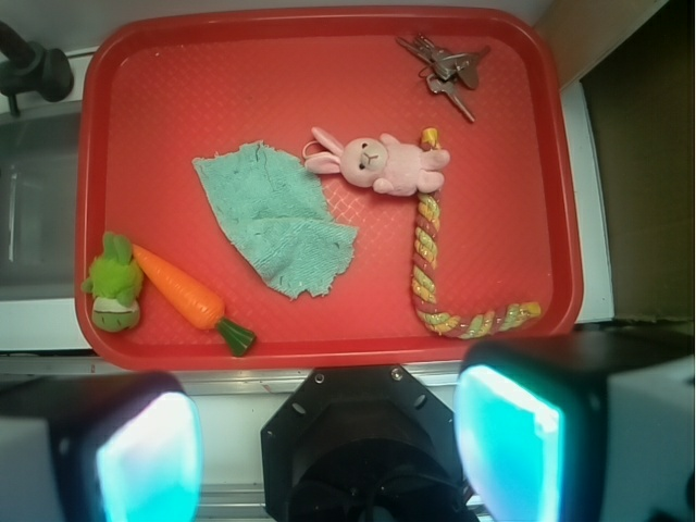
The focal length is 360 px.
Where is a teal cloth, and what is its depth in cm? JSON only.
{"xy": [277, 218], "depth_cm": 29.0}
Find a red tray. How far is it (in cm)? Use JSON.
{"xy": [327, 45], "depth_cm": 31.5}
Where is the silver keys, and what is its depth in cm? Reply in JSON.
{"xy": [443, 64], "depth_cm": 30.5}
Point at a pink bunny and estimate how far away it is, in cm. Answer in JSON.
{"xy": [380, 163], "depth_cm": 26.7}
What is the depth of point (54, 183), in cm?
30.5
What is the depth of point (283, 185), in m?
0.30
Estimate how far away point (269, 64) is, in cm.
31.3
